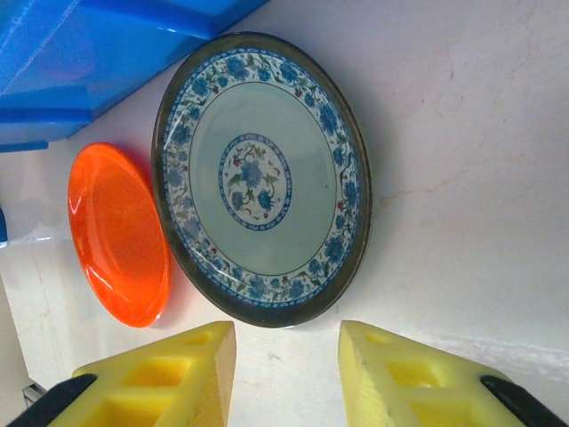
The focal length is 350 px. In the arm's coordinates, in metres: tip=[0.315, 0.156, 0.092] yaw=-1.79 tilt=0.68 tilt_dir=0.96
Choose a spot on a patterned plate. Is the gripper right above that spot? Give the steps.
Patterned plate: at (262, 178)
Spot straight below the gripper: (393, 258)
Offset right in the image: about -0.072 m
Offset up in the image: about 0.030 m
Image right, in the arm's axes = (cos(yaw), sin(yaw)) = (cos(-1.79), sin(-1.79)) = (-0.217, -0.976)
Image up, in the arm's axes = (-sin(yaw), cos(yaw)) = (0.976, -0.217)
Move = offset right * image right + offset up * image up = -0.072 * (-0.217, -0.976) + 0.030 * (0.976, -0.217) = (0.045, 0.064) m
New position = tip + move = (0.315, 0.156) + (0.045, 0.064) = (0.360, 0.220) m
Length of the move = sqrt(0.045^2 + 0.064^2) = 0.078 m
Lined up (within 0.02 m)? 0.078 >= 0.02, so no
